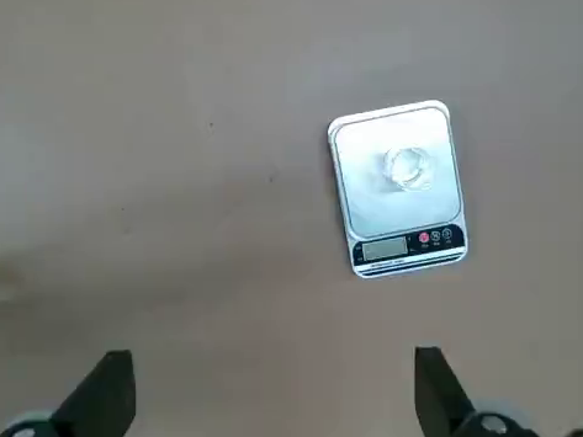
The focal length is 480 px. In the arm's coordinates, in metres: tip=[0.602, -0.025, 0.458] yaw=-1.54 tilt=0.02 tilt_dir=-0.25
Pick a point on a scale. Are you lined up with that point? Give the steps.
Scale: pixel (398, 186)
Where the gripper would land: (297, 192)
Offset right in the picture ≈ 0.120 m
Offset up in the picture ≈ 0.009 m
Picture right, in the arm's axes = (cos(yaw), sin(yaw)) = (cos(-1.54), sin(-1.54)) = (0.031, -1.000)
Picture up, in the arm's axes = (-sin(yaw), cos(yaw)) = (1.000, 0.031)
Move = offset right · picture right + offset up · picture up = 0.120 · (0.031, -1.000) + 0.009 · (1.000, 0.031) = (0.013, -0.120) m
New position = tip + move = (0.602, -0.025) + (0.013, -0.120) = (0.615, -0.145) m
Distance to move = √(0.013² + (-0.120)²) = 0.121 m
Lined up (within 0.02 m)? 0.121 ≥ 0.02, so no
